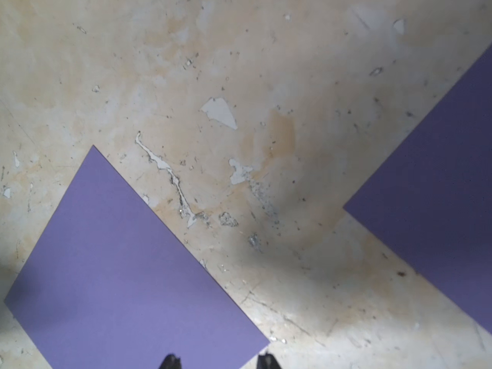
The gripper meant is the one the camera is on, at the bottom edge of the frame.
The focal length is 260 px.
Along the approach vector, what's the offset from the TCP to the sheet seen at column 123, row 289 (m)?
Around 0.06 m.
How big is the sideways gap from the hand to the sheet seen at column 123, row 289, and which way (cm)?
Left 6 cm.
